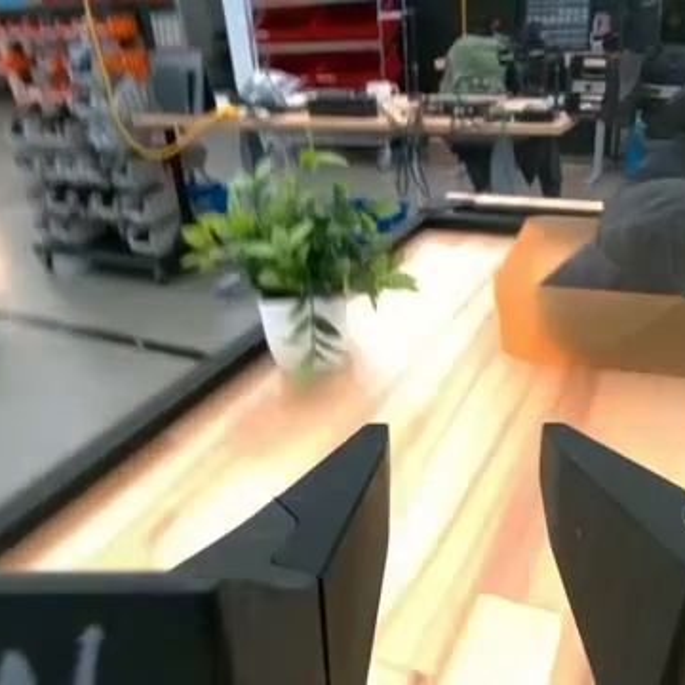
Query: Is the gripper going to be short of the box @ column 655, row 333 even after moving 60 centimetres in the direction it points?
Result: No.
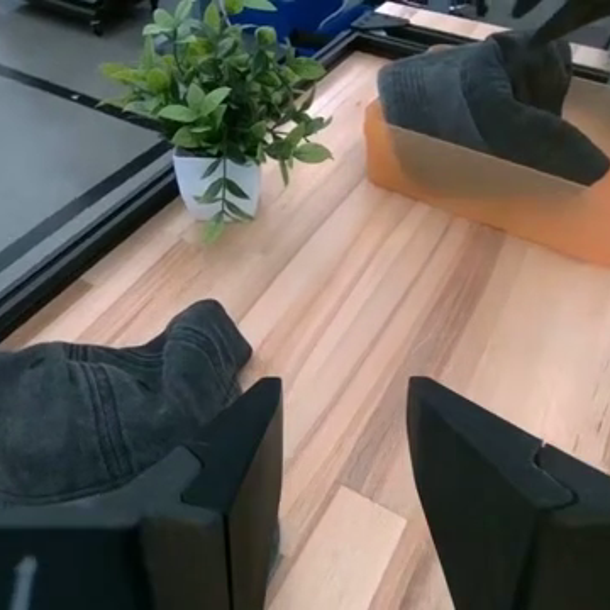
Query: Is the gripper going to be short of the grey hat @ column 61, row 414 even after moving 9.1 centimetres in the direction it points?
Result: Yes.
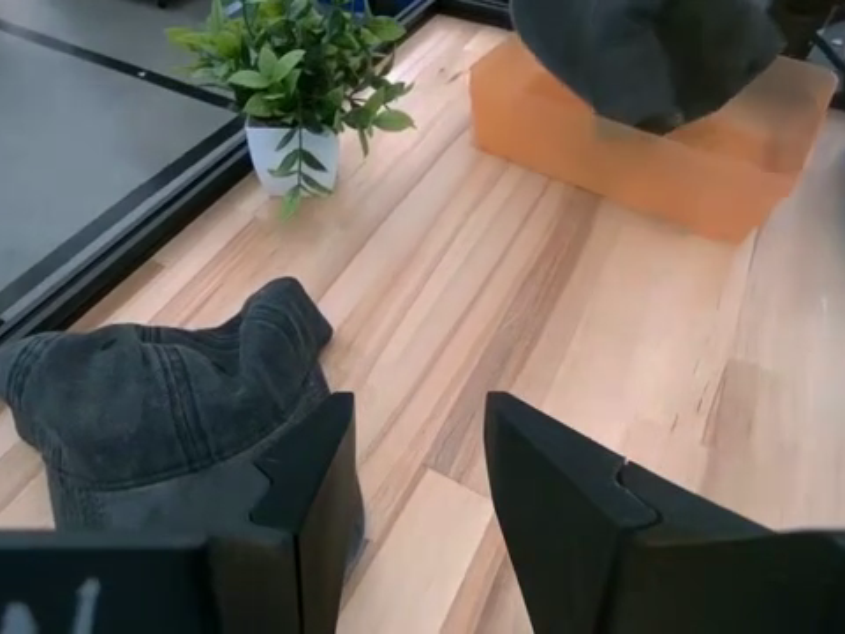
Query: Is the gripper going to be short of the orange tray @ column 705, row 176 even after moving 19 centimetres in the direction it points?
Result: Yes.
